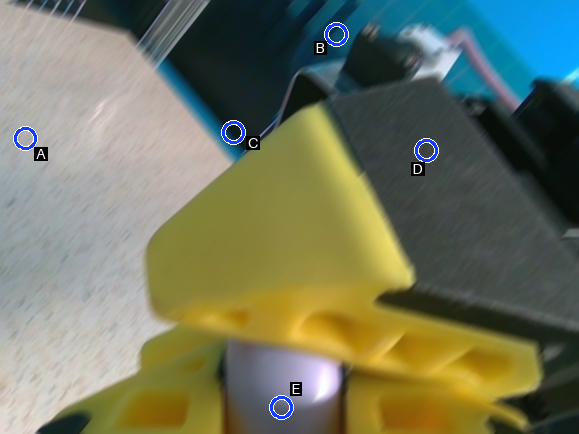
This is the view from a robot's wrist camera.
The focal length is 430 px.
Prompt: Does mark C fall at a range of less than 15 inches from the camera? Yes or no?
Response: No

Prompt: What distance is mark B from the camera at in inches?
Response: From the lens, mark B is about 26 inches away.

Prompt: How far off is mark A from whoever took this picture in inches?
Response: The z-distance from the camera to mark A is 15 inches.

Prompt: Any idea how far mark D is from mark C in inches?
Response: The estimated distance from mark C to mark D is 28 inches.

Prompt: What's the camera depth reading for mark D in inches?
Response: The camera sees mark D at a depth of 3 inches.

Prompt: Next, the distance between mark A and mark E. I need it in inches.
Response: The distance from mark A to mark E is 16 inches.

